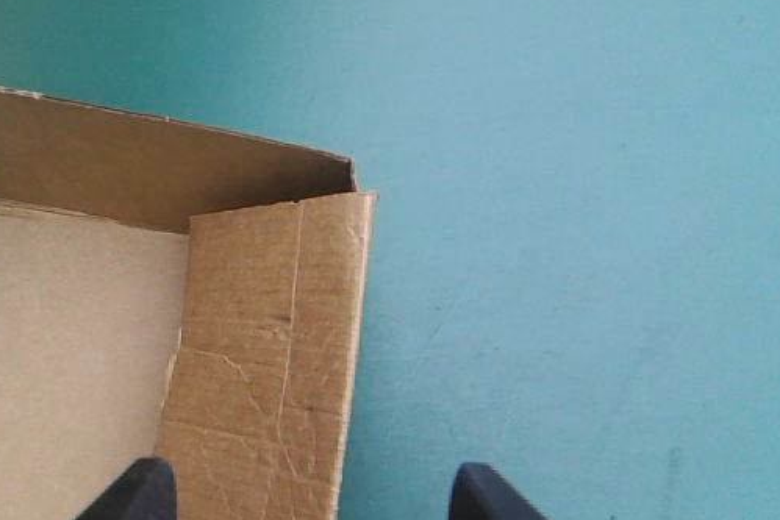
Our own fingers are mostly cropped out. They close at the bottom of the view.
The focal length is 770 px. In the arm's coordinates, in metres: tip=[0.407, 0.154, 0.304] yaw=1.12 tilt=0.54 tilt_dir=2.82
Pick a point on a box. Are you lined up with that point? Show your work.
Box: at (97, 288)
Going straight down, the gripper lands at: (340, 473)
Offset right in the image: about -0.111 m
Offset up in the image: about 0.080 m
Image right, in the arm's axes = (cos(yaw), sin(yaw)) = (cos(1.12), sin(1.12)) = (0.436, 0.900)
Image up, in the arm's axes = (-sin(yaw), cos(yaw)) = (-0.900, 0.436)
Move = offset right * image right + offset up * image up = -0.111 * (0.436, 0.900) + 0.080 * (-0.900, 0.436) = (-0.120, -0.065) m
Goal = tip + move = (0.407, 0.154) + (-0.120, -0.065) = (0.287, 0.089) m
Distance to move = sqrt((-0.120)^2 + (-0.065)^2) = 0.136 m
Lined up (within 0.02 m)? 0.136 >= 0.02, so no
